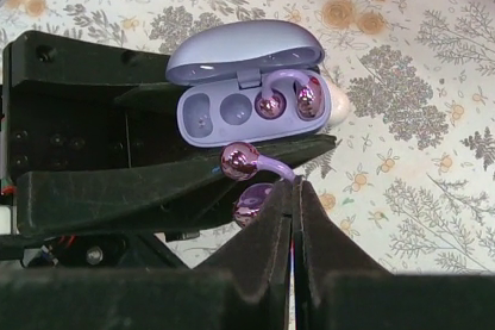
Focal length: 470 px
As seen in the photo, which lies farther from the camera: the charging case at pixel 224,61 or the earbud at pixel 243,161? The charging case is the farther one.
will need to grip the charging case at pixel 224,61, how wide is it My estimate is 5.2 centimeters.
